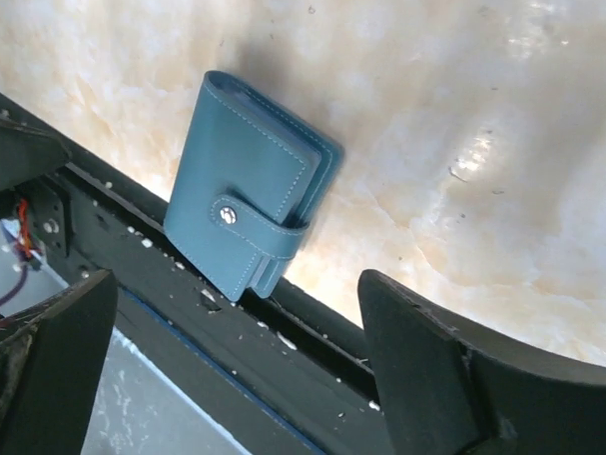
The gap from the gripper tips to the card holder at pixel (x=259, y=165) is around 6.9 centimeters.
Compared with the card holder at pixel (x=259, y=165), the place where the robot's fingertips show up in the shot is lower.
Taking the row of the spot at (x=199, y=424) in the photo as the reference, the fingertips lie above it.
